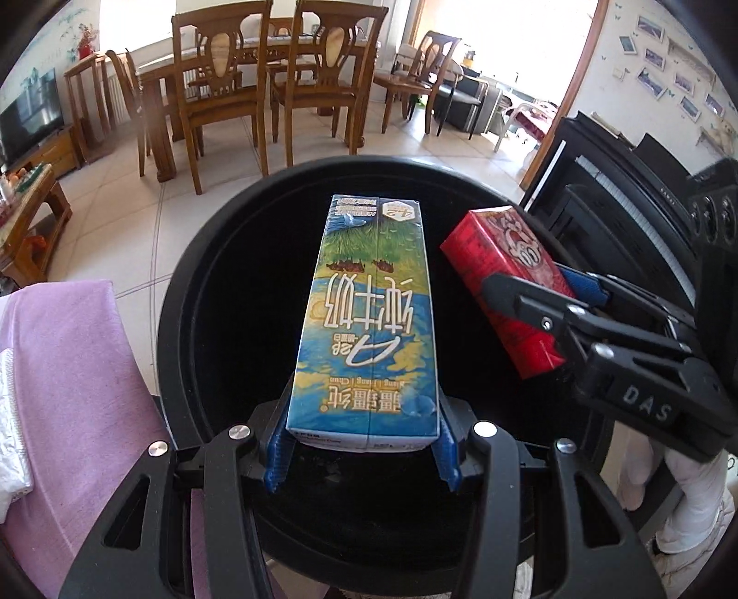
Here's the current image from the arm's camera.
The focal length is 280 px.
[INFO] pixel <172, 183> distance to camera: 1.332 meters
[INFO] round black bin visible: yep
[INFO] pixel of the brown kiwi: no brown kiwi in this image
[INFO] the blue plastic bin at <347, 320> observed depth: blue plastic bin not found
